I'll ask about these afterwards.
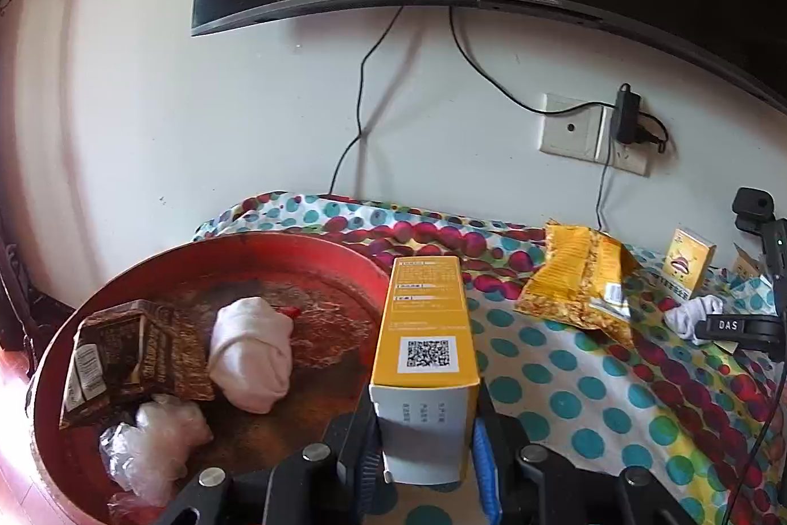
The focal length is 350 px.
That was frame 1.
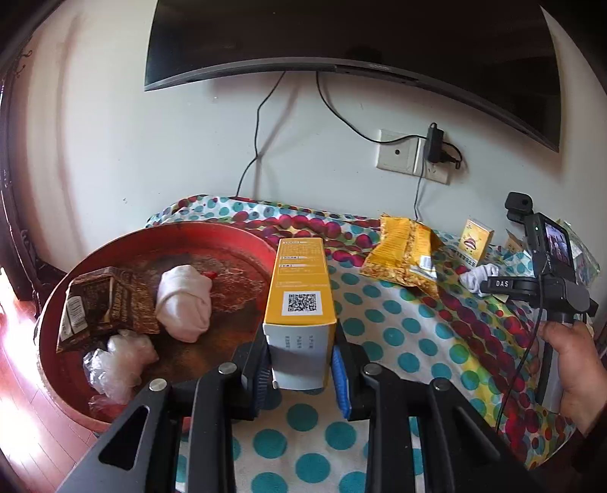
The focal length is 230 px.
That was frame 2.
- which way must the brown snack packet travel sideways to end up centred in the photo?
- left
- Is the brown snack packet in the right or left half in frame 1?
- right
